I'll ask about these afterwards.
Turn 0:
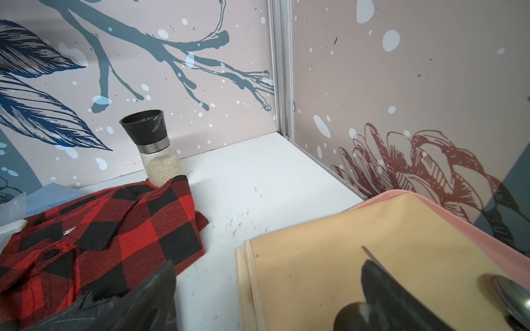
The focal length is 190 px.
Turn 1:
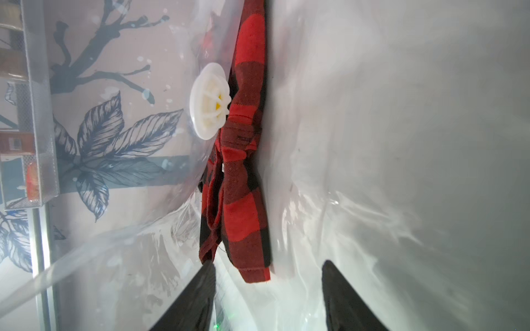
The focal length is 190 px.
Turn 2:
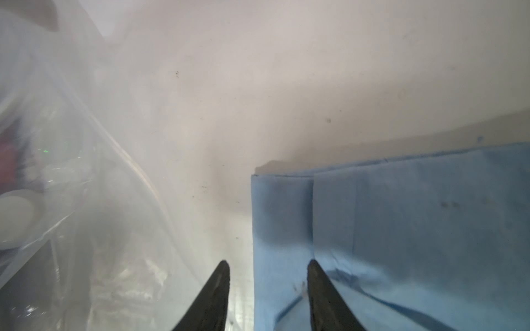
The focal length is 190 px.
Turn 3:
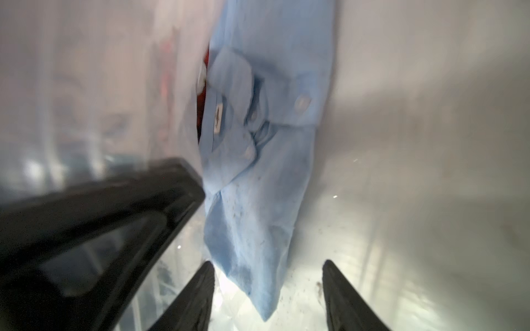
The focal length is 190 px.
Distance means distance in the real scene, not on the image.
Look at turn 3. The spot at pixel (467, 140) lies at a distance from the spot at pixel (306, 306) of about 14.8 cm.
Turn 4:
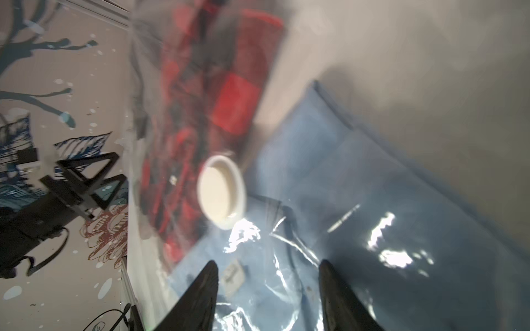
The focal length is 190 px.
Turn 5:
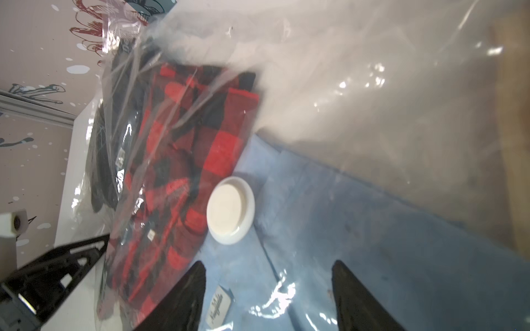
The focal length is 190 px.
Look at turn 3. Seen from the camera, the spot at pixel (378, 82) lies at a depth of 11.1 cm.
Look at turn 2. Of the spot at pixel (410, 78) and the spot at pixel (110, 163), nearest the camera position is the spot at pixel (410, 78).
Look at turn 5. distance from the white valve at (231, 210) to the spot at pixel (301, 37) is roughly 16.0 cm
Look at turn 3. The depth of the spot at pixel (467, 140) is 8.5 cm.
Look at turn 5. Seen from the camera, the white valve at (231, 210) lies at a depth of 15.1 cm.
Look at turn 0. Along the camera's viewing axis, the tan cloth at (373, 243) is 22.2 cm out.
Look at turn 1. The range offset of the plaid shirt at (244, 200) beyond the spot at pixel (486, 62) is 14.2 cm.
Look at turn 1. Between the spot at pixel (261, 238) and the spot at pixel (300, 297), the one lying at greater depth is the spot at pixel (261, 238).
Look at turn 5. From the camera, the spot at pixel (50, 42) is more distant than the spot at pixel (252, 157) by 27.7 cm.
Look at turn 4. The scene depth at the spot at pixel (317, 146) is 10.4 cm.
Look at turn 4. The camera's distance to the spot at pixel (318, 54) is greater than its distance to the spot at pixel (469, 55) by 4.1 cm.
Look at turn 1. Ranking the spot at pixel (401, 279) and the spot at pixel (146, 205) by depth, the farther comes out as the spot at pixel (146, 205).
